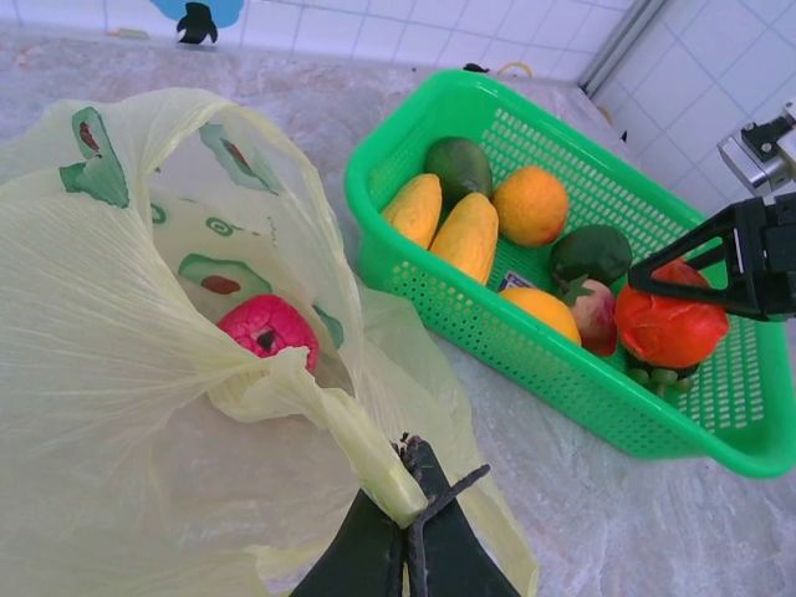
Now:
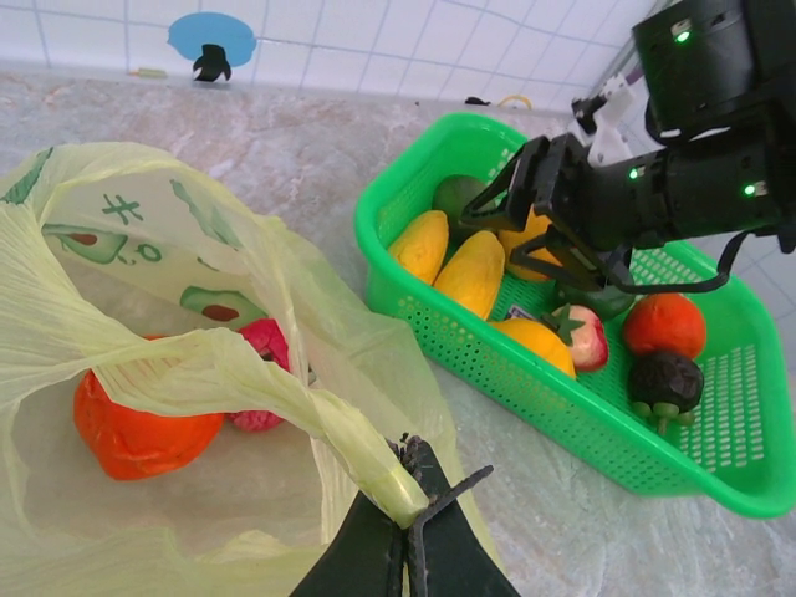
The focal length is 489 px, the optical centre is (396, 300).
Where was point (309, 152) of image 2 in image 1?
[300, 119]
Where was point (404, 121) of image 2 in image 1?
[400, 87]
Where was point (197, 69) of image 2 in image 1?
[181, 29]
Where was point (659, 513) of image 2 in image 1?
[661, 489]
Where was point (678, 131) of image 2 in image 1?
moved
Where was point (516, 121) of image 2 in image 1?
[516, 88]
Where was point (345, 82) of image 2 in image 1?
[338, 46]
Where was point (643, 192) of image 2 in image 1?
moved
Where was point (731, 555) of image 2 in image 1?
[733, 530]
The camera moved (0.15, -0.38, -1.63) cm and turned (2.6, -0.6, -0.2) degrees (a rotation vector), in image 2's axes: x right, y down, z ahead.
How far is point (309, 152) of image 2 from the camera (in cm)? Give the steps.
Match in image 1: (300, 119)
Lens distortion: small
Without the rotation = (300, 119) rotated by (-2.6, 0.6, 0.2) degrees = (307, 144)
Shift in y = 144 - 152 = -8 px, too small to triangulate
Depth by eye ≈ 51.1 cm
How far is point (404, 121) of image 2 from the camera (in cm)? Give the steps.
Match in image 1: (400, 87)
Lens distortion: small
Without the rotation = (400, 87) rotated by (-2.6, 0.6, 0.2) degrees = (406, 113)
Shift in y = 113 - 121 = -8 px, too small to triangulate
Depth by eye ≈ 61.0 cm
